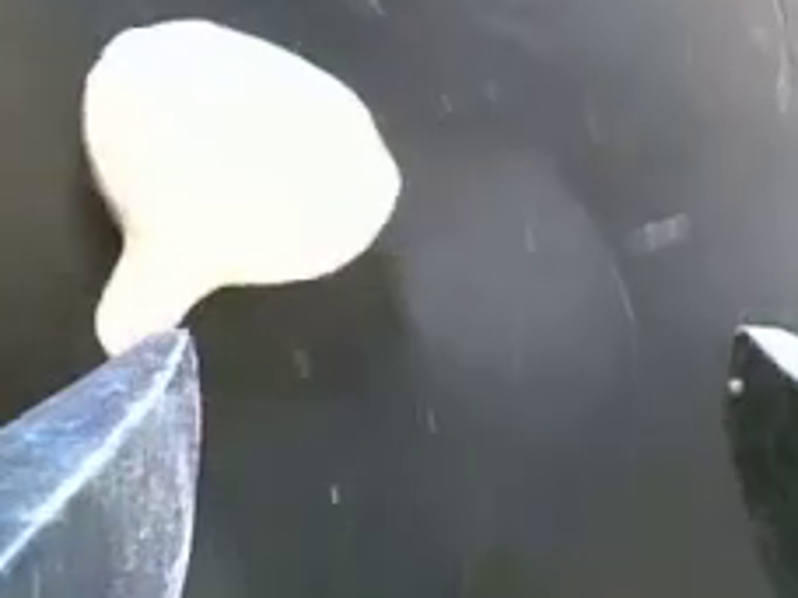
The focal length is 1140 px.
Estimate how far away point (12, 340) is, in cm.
13.9
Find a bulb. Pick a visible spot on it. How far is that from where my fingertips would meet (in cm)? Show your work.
Where the fingertips would meet: pixel (490, 378), depth ≈ 10.9 cm
Bulb: pixel (236, 173), depth ≈ 14.4 cm
Ahead = object depth - fingertip depth = 14.4 - 10.9 = 3.5 cm
Right of the fingertips ≈ -2.9 cm
Down from the fingertips ≈ -2.0 cm
Distance = √(ahead² + right² + down²) = √(3.5² + (-2.9)² + (-2.0)²) = 5.0 cm
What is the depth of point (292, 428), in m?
0.148
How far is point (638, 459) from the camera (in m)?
0.162
